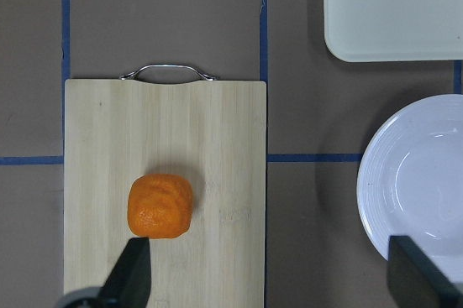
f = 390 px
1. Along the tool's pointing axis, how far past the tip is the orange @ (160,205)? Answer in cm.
It's 23.5 centimeters.
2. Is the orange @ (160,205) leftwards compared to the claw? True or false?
true
